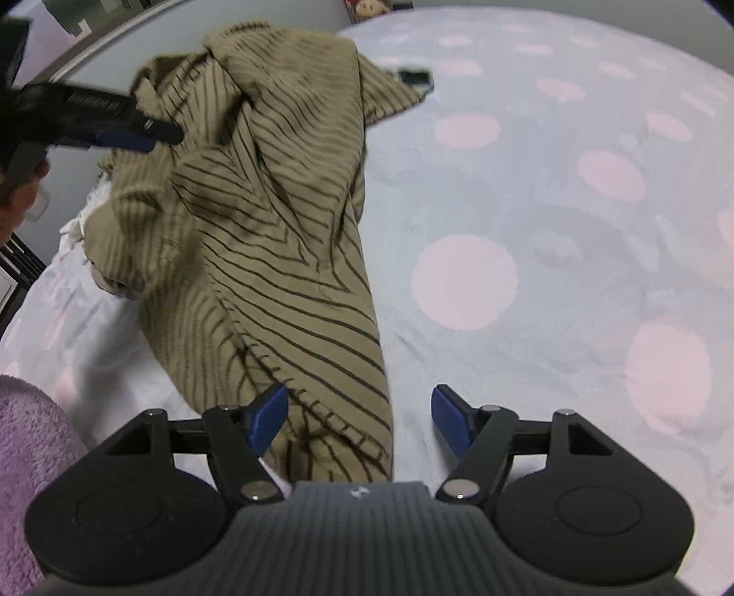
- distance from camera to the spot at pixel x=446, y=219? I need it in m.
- 0.219 metres
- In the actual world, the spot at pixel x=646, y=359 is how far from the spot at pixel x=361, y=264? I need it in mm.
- 187 millimetres
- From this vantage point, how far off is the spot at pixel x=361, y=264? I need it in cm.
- 21.3 centimetres
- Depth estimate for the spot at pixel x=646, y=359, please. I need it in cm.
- 13.6 centimetres
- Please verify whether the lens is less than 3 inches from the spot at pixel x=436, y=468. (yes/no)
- no
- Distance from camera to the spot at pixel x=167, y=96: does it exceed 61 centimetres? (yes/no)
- no
